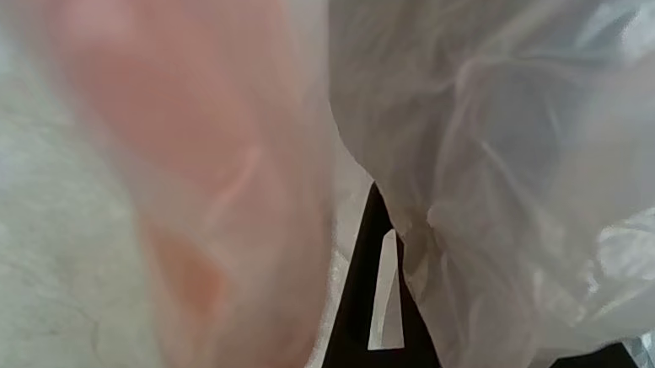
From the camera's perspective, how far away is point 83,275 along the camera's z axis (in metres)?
0.40

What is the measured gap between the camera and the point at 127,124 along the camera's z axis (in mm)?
311

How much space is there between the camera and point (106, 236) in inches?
15.15

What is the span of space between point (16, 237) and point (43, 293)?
0.168ft

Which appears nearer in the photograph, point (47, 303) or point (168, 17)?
point (168, 17)

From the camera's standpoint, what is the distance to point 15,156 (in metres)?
0.34

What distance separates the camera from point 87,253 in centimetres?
39.1

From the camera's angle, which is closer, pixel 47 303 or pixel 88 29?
pixel 88 29

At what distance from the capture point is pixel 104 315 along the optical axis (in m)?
0.42

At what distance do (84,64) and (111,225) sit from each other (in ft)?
0.40

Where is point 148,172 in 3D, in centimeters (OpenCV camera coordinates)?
(-10.0, -0.6, 32.6)

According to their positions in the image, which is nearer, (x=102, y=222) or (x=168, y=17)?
(x=168, y=17)

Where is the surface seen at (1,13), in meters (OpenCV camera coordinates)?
(-0.160, -0.084, 0.297)

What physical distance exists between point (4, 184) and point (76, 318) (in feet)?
0.40

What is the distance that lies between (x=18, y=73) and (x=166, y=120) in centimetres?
8.7

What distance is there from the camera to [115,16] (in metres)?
0.28

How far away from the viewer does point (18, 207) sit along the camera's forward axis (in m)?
0.36

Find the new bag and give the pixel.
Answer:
(575, 106)
